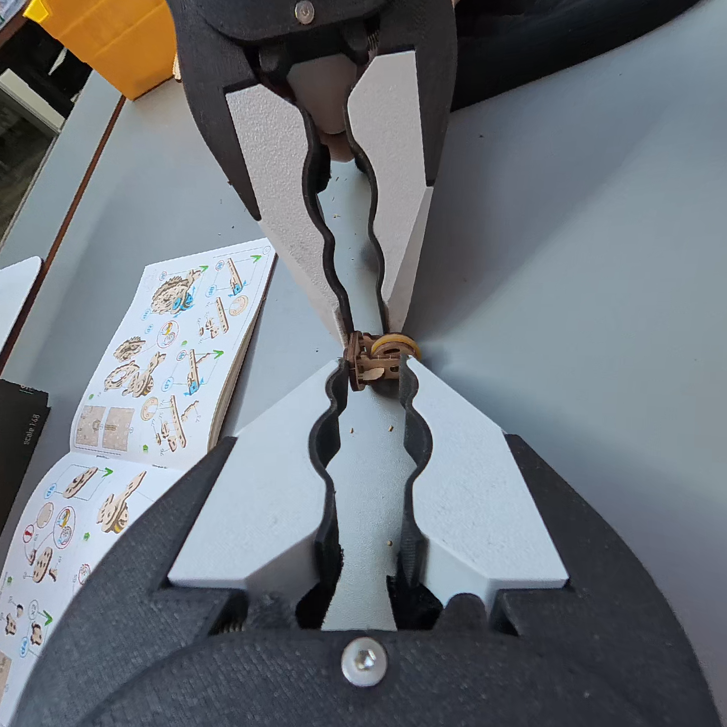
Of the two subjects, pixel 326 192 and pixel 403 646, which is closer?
pixel 403 646

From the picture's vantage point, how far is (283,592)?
0.07m

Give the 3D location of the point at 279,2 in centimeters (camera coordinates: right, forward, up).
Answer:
(-2.6, 13.2, 11.3)

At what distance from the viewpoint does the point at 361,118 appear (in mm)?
142

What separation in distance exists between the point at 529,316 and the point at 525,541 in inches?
4.29

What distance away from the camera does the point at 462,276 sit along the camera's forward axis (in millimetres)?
178

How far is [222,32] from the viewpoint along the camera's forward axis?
5.32 inches

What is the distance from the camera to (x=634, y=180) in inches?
6.20

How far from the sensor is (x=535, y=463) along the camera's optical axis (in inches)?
3.28

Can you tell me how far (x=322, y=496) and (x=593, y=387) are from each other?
0.351 ft

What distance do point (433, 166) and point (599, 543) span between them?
0.429ft

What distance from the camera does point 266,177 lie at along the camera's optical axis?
14.8 centimetres

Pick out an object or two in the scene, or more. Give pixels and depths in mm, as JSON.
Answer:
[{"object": "grey counter", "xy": [611, 334], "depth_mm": 137}]

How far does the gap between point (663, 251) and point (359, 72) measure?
13.2cm

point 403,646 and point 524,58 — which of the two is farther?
point 524,58

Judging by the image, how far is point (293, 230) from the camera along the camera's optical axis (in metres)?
0.15

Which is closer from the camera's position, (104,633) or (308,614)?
(104,633)

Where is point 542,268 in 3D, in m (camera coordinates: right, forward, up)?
(0.075, 0.161, 0.039)
